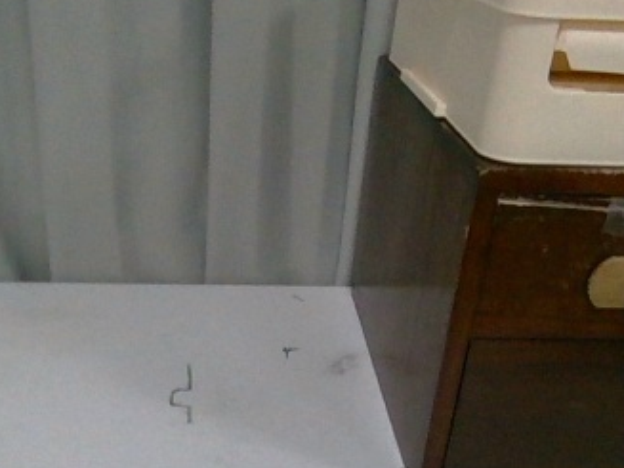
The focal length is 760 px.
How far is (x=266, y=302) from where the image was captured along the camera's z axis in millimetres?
680

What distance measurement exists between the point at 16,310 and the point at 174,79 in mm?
235

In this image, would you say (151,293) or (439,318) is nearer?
(439,318)

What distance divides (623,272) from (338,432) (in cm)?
20.9

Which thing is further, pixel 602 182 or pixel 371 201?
pixel 371 201

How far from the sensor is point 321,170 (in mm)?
644

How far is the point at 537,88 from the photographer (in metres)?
0.37

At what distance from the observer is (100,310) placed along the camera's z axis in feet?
2.10

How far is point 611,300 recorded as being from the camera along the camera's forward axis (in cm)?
40.9

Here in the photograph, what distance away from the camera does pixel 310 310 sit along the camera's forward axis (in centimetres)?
67.3

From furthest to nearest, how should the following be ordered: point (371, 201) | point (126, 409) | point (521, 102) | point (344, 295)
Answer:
point (344, 295), point (371, 201), point (126, 409), point (521, 102)

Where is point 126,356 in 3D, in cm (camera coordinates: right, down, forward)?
(-14.4, 9.5, 57.8)

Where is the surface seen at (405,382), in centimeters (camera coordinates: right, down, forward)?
(5.9, 9.6, 48.9)

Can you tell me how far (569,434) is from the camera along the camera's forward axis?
44.7 centimetres

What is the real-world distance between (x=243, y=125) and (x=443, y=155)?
0.761 ft

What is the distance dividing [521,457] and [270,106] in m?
0.32

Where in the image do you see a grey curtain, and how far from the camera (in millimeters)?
[44, 62], 576 millimeters

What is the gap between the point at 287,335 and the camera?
0.63m
